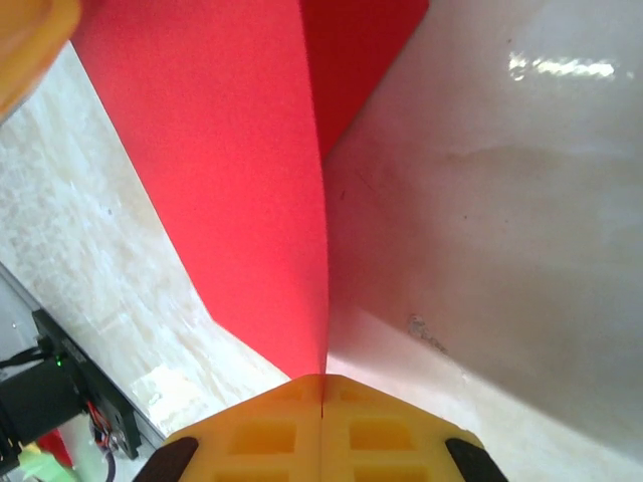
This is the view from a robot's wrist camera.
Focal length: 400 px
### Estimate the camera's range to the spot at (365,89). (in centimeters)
approximately 8.6 centimeters

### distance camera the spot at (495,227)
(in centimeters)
approximately 8.0 centimeters

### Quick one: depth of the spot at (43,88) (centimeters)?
approximately 20.9 centimeters

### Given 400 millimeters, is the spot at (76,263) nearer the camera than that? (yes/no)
yes

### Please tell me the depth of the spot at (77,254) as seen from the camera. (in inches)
approximately 10.6 inches

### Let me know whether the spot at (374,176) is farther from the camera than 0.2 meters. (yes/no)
no

